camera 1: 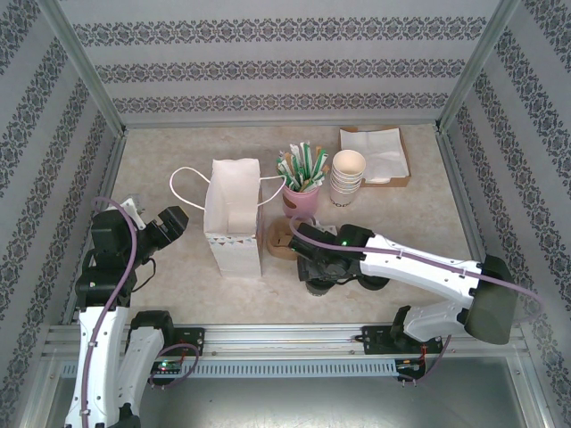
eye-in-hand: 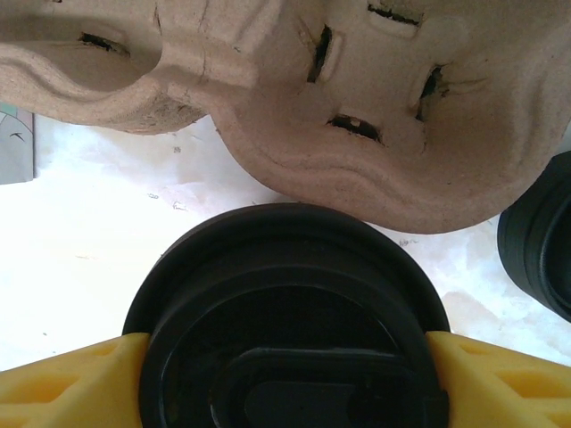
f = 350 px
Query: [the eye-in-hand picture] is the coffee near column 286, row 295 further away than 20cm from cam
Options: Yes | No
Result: No
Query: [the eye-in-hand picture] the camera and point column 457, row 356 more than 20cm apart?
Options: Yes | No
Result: No
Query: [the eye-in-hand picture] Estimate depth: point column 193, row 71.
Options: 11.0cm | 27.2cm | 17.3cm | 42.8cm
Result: 11.0cm
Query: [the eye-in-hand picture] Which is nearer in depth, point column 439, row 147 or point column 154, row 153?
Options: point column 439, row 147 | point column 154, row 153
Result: point column 439, row 147
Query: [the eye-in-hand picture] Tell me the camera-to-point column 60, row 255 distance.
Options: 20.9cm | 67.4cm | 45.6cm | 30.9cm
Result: 20.9cm
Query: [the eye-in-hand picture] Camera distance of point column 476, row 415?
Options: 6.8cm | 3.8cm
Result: 6.8cm
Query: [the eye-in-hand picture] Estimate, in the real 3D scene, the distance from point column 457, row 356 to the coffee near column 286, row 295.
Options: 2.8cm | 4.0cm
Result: 4.0cm
